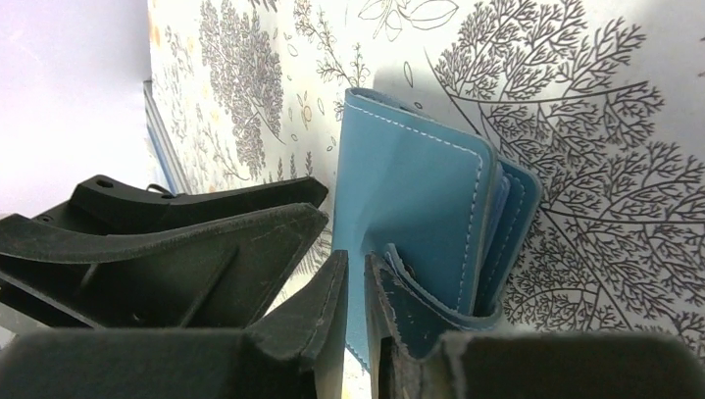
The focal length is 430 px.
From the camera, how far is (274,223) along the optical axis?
6.45 inches

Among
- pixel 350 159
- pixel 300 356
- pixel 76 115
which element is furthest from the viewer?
pixel 76 115

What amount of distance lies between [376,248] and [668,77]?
3.66 inches

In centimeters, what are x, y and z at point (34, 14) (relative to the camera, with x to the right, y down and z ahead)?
(-35.3, -20.6, 47.6)

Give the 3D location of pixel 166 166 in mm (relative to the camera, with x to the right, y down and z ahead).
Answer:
(-246, -44, 564)

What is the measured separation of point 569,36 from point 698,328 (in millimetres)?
68

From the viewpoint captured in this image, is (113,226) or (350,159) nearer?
(350,159)

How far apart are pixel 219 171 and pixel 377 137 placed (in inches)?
10.06

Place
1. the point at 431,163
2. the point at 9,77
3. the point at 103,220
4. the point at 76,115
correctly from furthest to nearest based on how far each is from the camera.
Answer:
the point at 76,115 > the point at 9,77 > the point at 103,220 > the point at 431,163

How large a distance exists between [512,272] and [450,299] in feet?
0.07

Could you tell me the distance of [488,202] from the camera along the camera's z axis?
104mm

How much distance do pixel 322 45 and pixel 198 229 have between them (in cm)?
9.4

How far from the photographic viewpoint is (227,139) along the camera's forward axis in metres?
0.32

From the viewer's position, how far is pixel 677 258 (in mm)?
85

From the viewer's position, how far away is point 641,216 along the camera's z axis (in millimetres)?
90

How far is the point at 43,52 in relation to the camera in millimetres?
507

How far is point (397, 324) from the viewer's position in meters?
0.08

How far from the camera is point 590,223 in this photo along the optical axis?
0.326ft

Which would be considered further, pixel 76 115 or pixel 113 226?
pixel 76 115

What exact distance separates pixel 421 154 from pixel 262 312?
0.09 m

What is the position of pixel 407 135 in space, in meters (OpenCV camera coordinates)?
(0.016, -0.018, 0.123)

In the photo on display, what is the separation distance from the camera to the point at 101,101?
0.59 meters

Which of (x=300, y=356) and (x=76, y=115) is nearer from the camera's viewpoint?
(x=300, y=356)
